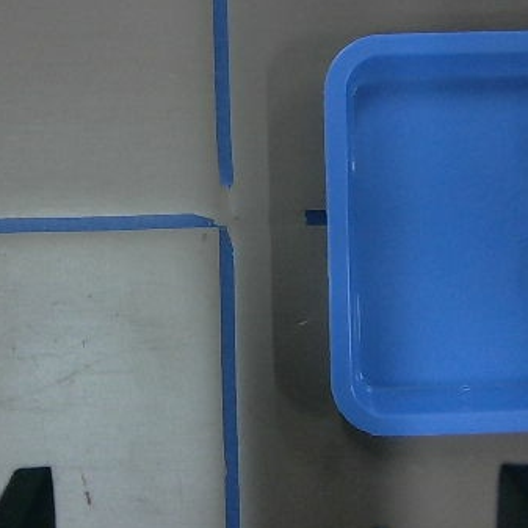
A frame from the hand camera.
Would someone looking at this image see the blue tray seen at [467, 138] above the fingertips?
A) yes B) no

A

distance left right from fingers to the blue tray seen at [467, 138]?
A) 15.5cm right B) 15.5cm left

A

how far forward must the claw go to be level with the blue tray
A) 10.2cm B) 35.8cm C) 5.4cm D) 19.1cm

B

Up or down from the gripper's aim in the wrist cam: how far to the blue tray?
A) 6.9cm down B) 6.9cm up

B

